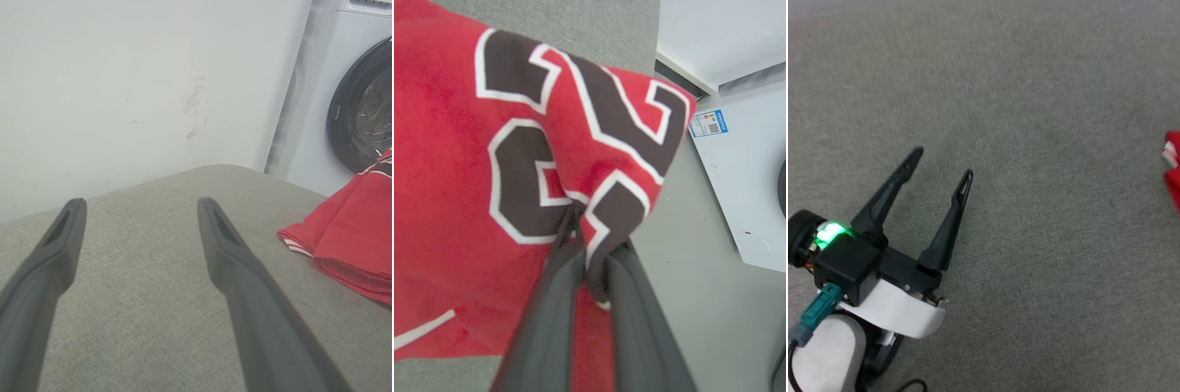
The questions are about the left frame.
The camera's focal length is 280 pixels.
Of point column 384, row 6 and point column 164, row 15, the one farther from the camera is point column 384, row 6.
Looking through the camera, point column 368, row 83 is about 42.5 in away.
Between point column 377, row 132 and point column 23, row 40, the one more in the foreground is point column 23, row 40.
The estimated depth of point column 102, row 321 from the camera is 8.4 in.
